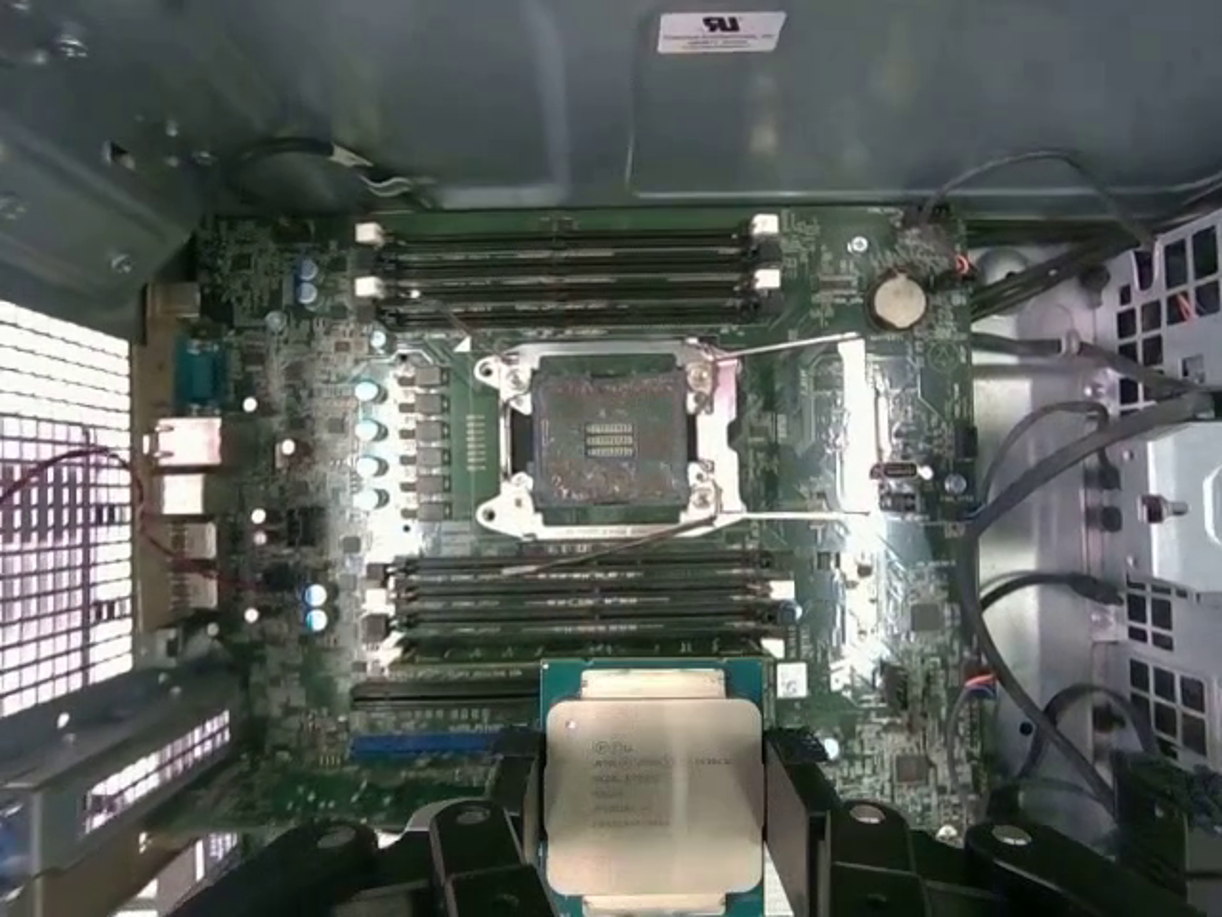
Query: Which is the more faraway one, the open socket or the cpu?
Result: The open socket.
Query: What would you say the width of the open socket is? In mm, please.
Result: About 87 millimetres.
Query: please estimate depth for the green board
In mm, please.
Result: About 294 millimetres.
